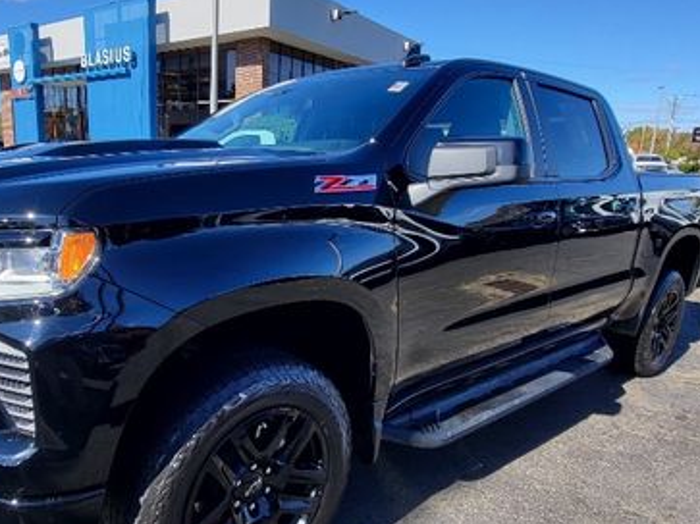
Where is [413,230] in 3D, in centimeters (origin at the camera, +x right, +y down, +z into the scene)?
(22, -12, 237)

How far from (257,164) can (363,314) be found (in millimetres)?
665

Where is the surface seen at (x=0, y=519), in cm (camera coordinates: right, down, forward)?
(-94, 69, 150)

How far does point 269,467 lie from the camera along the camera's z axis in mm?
2061

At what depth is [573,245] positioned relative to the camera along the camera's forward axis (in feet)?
11.3

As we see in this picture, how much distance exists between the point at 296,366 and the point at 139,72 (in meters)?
19.6

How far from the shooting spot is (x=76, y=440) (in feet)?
4.93

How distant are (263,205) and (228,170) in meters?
0.15

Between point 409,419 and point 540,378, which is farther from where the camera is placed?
point 540,378

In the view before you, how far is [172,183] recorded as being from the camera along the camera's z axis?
168cm

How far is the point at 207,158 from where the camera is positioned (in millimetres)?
2090

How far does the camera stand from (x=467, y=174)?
2.25 meters

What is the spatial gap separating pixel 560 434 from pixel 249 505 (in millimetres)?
2297

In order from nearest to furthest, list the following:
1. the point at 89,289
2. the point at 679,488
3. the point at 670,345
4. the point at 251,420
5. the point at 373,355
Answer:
the point at 89,289, the point at 251,420, the point at 373,355, the point at 679,488, the point at 670,345

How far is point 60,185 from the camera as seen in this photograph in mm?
1559

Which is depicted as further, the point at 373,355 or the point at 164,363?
the point at 373,355

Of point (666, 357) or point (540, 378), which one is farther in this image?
point (666, 357)

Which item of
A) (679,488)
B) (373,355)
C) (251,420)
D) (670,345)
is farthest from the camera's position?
(670,345)

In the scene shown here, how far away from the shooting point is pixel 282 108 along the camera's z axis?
3145 mm

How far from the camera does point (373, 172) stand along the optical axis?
2.25 meters

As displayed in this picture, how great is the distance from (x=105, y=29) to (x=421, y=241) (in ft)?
69.3

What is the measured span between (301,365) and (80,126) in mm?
24650

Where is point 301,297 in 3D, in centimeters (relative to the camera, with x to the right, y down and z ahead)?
(-16, 12, 197)
